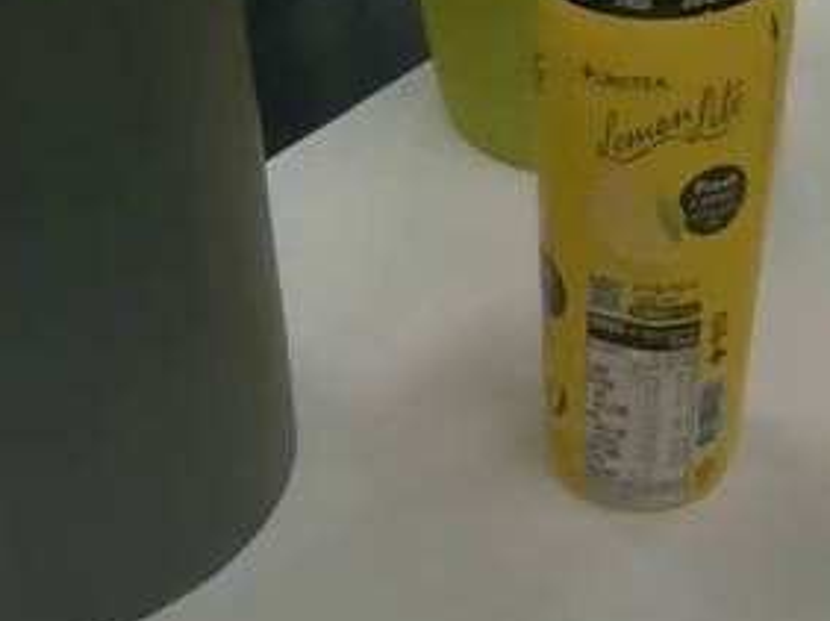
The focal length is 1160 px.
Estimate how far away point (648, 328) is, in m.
0.310
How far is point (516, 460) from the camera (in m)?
0.389
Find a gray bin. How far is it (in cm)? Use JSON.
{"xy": [25, 186], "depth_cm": 24.0}
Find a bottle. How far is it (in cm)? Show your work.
Pixel: (646, 245)
Edge pixels: (536, 113), (777, 136)
Span in the image = √((777 − 536)² + (136 − 113)²) = 242 px
Real span ≈ 5.9 cm
Distance from the camera = focal length × real span / span in the image = 1160 × 5.9 / 242 = 28.3 cm
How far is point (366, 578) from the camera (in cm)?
35.9
